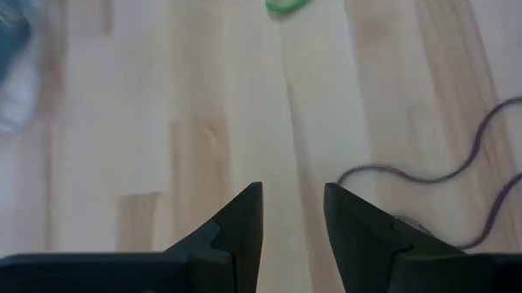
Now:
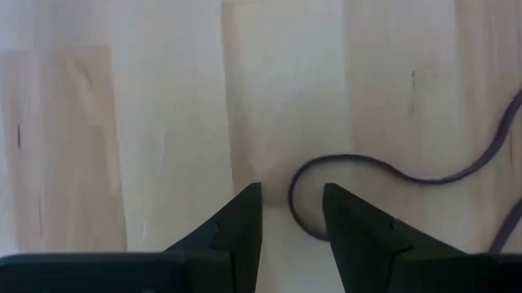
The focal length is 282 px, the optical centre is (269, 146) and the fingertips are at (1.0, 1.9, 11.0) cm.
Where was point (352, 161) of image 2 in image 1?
[377, 170]
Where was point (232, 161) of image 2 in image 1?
[298, 176]
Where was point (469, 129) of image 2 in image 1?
[453, 144]
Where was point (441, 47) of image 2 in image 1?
[424, 95]
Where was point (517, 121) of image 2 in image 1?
[486, 137]
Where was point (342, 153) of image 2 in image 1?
[368, 165]
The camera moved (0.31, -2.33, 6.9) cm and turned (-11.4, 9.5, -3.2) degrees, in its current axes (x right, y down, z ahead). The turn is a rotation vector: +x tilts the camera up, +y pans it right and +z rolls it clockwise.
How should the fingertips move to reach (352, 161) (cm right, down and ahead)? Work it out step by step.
In image 1: (377, 170)
Lens distortion: small
With the camera's turn undone = (377, 170) rotated by (11.4, -9.5, 3.2) degrees = (326, 118)
Disparity in y = 118 - 161 = -43 px
Pixels from centre = 118 - 146 = -28 px
Depth = (focal length * move down - pixels from centre * move ahead) / disparity = (282 * (-2.33) - (-28) * 6.9) / (-43) = (-657.06 - (-193.2)) / (-43) = -463.86 / (-43) = 10.8 cm
Right of the camera = (x - centre x) * depth / focal length = (352 - 269) * 10.8 / 282 = 3.2 cm
Down from the camera = (y - centre y) * depth / focal length = (161 - 146) * 10.8 / 282 = 0.6 cm
From the fingertips = (right, down, depth) - fingertips = (3.2, 0.6, 10.8) - (1.0, 1.9, 11.0) = (2.2, -1.3, -0.2) cm
Between the fingers? maybe
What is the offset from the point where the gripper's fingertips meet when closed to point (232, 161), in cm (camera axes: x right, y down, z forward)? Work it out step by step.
In image 1: (298, 176)
Lens distortion: small
With the camera's turn undone = (298, 176) rotated by (11.4, -9.5, 3.2) degrees = (251, 120)
Disparity in y = 120 - 161 = -41 px
Pixels from centre = 120 - 146 = -26 px
Depth = (focal length * move down - pixels from centre * move ahead) / disparity = (282 * (-2.33) - (-26) * 6.9) / (-41) = (-657.06 - (-179.4)) / (-41) = -477.66 / (-41) = 11.7 cm
Right of the camera = (x - centre x) * depth / focal length = (232 - 269) * 11.7 / 282 = -1.5 cm
Down from the camera = (y - centre y) * depth / focal length = (161 - 146) * 11.7 / 282 = 0.6 cm
From the fingertips = (right, down, depth) - fingertips = (-1.5, 0.6, 11.7) - (1.0, 1.9, 11.0) = (-2.5, -1.3, 0.7) cm
Between the fingers? maybe
